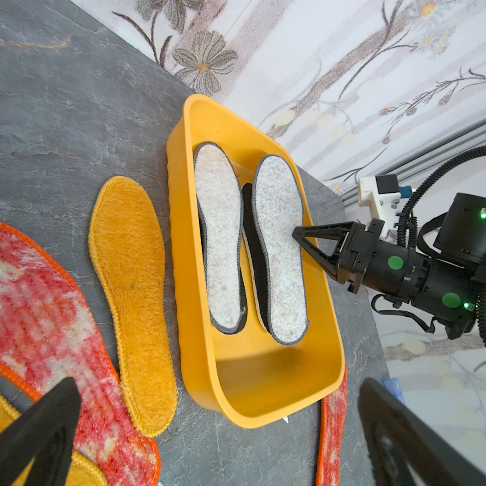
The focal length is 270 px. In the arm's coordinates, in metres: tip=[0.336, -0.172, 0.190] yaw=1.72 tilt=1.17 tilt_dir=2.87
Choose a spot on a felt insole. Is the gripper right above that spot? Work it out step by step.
Felt insole: pixel (124, 233)
Going straight down, the gripper lands at: (67, 401)
Offset right in the image ≈ 0.017 m
Offset up in the image ≈ 0.140 m
Image right, in the arm's axes = (cos(yaw), sin(yaw)) = (cos(1.72), sin(1.72)) = (-0.149, 0.989)
Image up, in the arm's axes = (-sin(yaw), cos(yaw)) = (-0.989, -0.149)
Move = offset right * image right + offset up * image up = 0.017 * (-0.149, 0.989) + 0.140 * (-0.989, -0.149) = (-0.141, -0.004) m
Goal = tip + move = (0.336, -0.172) + (-0.141, -0.004) = (0.195, -0.176) m
Length of the move = sqrt((-0.141)^2 + (-0.004)^2) = 0.141 m
Lined up (within 0.02 m)? 0.141 >= 0.02, so no
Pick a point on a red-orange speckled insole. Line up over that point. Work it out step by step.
Red-orange speckled insole: pixel (16, 306)
Going straight down, the gripper lands at: (67, 401)
Offset right in the image ≈ -0.049 m
Offset up in the image ≈ 0.056 m
Image right, in the arm's axes = (cos(yaw), sin(yaw)) = (cos(1.72), sin(1.72)) = (-0.149, 0.989)
Image up, in the arm's axes = (-sin(yaw), cos(yaw)) = (-0.989, -0.149)
Move = offset right * image right + offset up * image up = -0.049 * (-0.149, 0.989) + 0.056 * (-0.989, -0.149) = (-0.048, -0.057) m
Goal = tip + move = (0.336, -0.172) + (-0.048, -0.057) = (0.288, -0.229) m
Length of the move = sqrt((-0.048)^2 + (-0.057)^2) = 0.075 m
Lined up before moving (within 0.02 m)? 0.075 >= 0.02, so no
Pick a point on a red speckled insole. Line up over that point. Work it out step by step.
Red speckled insole: pixel (335, 417)
Going straight down, the gripper lands at: (67, 401)
Offset right in the image ≈ 0.397 m
Offset up in the image ≈ -0.017 m
Image right, in the arm's axes = (cos(yaw), sin(yaw)) = (cos(1.72), sin(1.72)) = (-0.149, 0.989)
Image up, in the arm's axes = (-sin(yaw), cos(yaw)) = (-0.989, -0.149)
Move = offset right * image right + offset up * image up = 0.397 * (-0.149, 0.989) + (-0.017) * (-0.989, -0.149) = (-0.042, 0.395) m
Goal = tip + move = (0.336, -0.172) + (-0.042, 0.395) = (0.294, 0.223) m
Length of the move = sqrt((-0.042)^2 + 0.395^2) = 0.397 m
Lined up before moving (within 0.02 m)? 0.397 >= 0.02, so no
